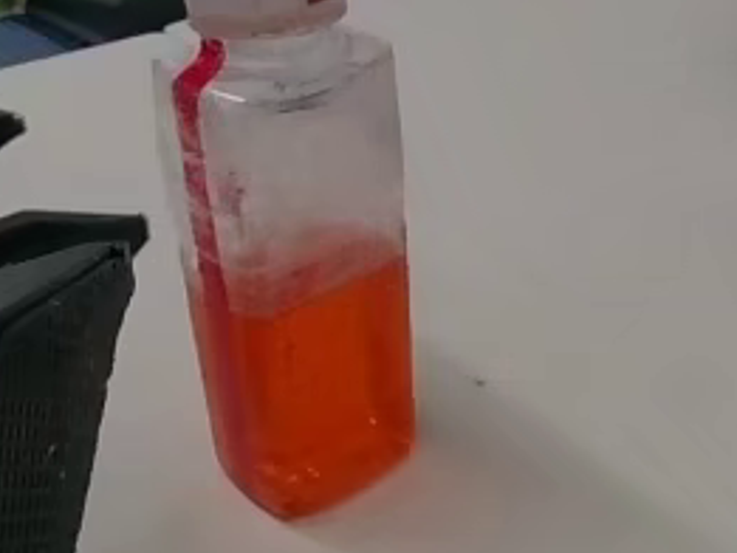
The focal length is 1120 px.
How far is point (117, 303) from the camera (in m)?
0.098
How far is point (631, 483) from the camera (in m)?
0.322
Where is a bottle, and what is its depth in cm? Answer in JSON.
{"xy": [280, 142], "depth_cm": 27.7}
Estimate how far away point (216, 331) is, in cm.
30.2
